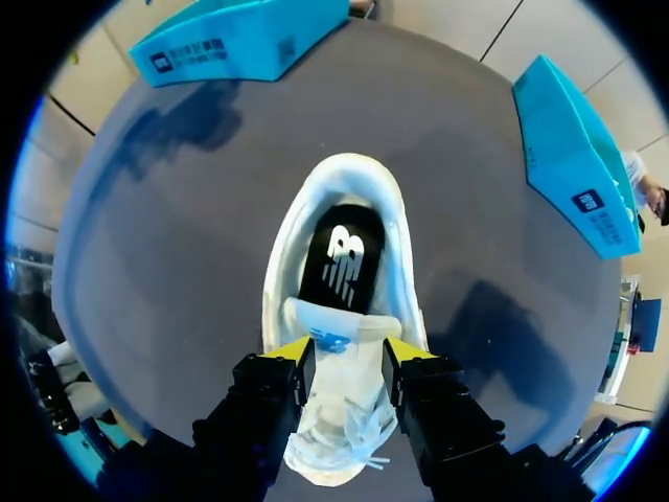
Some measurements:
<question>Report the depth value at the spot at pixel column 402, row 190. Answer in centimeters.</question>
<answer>22.4 cm</answer>
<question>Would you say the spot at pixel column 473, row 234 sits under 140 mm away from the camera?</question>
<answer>no</answer>
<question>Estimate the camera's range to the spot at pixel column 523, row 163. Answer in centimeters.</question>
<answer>25.1 cm</answer>
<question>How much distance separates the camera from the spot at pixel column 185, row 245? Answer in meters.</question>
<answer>0.197 m</answer>
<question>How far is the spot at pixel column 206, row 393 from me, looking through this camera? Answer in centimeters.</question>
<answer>17.8 cm</answer>
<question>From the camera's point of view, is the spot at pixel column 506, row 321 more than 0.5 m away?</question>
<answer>no</answer>
